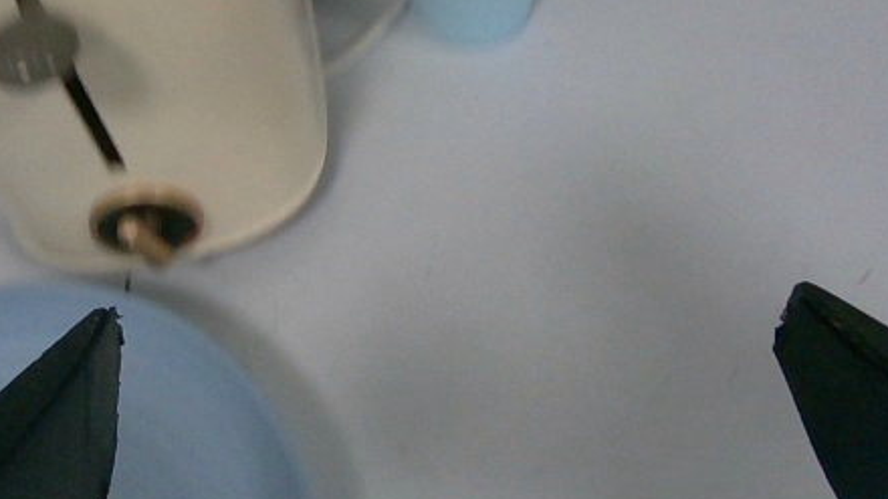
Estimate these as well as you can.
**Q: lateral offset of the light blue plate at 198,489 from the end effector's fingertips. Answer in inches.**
2.4 in left.

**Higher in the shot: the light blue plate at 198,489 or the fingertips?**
In the shot, the fingertips appear higher than the light blue plate at 198,489.

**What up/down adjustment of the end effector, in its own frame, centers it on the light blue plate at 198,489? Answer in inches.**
It's 6.9 in down.

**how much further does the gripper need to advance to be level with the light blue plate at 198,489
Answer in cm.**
Around 10.2 cm to go.

